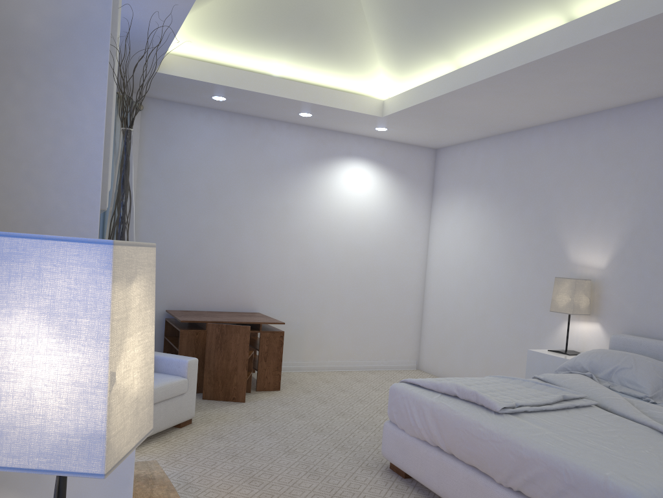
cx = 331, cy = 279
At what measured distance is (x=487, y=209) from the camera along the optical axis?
5.62m

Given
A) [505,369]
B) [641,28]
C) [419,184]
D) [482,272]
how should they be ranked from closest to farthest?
[641,28] → [505,369] → [482,272] → [419,184]

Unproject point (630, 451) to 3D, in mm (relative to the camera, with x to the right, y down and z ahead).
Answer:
(1201, 690, 2305)

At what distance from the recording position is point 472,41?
4.06 meters

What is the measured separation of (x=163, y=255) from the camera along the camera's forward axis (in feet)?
17.3

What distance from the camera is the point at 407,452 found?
310cm

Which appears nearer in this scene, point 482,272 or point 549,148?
point 549,148

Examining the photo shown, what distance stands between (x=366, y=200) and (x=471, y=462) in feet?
12.7

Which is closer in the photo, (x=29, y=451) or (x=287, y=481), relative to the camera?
(x=29, y=451)

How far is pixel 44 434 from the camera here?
0.77m

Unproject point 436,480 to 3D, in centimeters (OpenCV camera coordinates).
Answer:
(52, 100, 285)

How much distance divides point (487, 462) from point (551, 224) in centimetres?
293

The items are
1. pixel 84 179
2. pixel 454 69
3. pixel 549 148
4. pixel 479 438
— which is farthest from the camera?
pixel 549 148

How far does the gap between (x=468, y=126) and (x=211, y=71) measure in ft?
7.71

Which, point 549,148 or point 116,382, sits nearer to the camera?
point 116,382

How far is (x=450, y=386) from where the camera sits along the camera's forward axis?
119 inches

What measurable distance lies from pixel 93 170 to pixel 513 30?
10.9ft

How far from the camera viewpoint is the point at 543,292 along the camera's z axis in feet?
16.1

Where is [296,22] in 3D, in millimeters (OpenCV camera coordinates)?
(-269, -1995, 4449)

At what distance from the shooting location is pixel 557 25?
3.52 m

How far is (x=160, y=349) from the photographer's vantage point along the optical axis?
17.5 feet

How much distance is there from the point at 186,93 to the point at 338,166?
174 cm

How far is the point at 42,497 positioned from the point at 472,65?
12.5 feet
